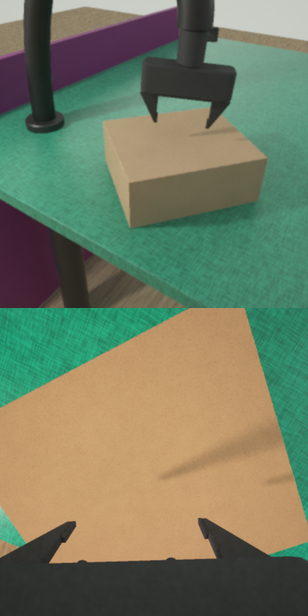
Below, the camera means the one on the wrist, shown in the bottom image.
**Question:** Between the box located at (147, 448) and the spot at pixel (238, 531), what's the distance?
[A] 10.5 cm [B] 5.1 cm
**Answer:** A

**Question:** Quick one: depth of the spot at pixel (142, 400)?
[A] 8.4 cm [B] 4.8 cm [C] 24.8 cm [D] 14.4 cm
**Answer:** D

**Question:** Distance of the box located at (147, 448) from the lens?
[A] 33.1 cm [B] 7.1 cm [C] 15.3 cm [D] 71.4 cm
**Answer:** C

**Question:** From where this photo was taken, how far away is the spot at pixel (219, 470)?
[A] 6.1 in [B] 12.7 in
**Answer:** A

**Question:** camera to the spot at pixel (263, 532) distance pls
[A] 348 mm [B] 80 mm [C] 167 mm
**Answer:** C

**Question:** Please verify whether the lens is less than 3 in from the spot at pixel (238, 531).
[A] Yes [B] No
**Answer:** B

